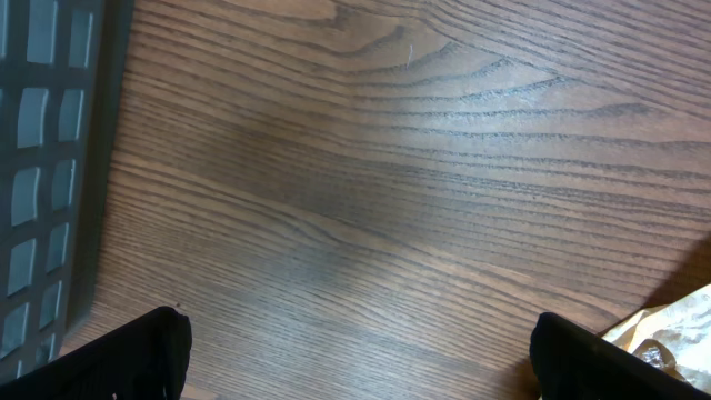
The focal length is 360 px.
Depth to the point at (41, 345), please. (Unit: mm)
About 204 millimeters
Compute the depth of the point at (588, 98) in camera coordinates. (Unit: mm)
About 207 millimeters
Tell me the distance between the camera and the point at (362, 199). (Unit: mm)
About 230 millimeters
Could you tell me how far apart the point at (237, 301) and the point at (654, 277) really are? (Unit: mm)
About 278 millimeters
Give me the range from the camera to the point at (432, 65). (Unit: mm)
About 209 millimeters
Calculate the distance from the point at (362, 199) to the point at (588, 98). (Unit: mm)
About 145 millimeters
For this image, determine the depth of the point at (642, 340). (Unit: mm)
About 238 millimeters
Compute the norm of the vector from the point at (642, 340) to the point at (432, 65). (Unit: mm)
About 228 millimeters
